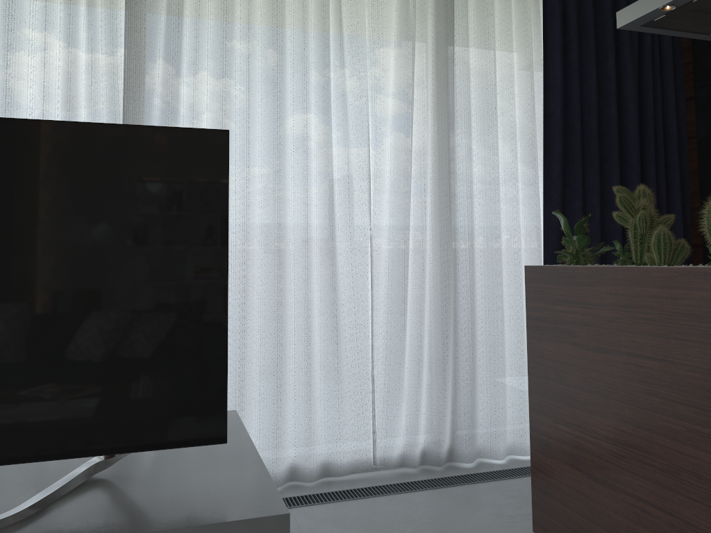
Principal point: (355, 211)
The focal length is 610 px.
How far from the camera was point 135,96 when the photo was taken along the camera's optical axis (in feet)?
8.59

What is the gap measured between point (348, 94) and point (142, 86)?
3.05 feet

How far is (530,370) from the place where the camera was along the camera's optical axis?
88.9 inches

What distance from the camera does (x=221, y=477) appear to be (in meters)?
1.38

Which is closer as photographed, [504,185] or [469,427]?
[469,427]

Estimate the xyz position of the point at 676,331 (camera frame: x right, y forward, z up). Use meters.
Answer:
(0.85, 1.62, -0.32)

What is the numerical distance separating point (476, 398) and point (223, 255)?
80.2 inches

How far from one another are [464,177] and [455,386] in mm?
1030

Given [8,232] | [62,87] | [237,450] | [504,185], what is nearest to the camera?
[8,232]

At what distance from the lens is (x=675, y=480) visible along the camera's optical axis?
5.32 feet

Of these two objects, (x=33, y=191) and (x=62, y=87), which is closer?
(x=33, y=191)

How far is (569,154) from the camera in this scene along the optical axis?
127 inches

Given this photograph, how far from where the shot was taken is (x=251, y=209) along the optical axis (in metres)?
2.74

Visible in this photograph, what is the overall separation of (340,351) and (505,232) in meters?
1.06

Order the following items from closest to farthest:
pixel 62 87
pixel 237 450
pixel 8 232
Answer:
pixel 8 232, pixel 237 450, pixel 62 87

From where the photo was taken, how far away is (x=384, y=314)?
2.92m

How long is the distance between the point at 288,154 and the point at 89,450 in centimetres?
176

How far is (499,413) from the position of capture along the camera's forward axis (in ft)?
9.84

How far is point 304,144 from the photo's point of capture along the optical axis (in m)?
2.82

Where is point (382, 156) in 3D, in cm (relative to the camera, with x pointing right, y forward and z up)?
(13, 295, 27)

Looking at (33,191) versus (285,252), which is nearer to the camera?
(33,191)

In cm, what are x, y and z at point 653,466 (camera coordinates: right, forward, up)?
(82, 170, -71)

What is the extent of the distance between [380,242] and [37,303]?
5.99ft
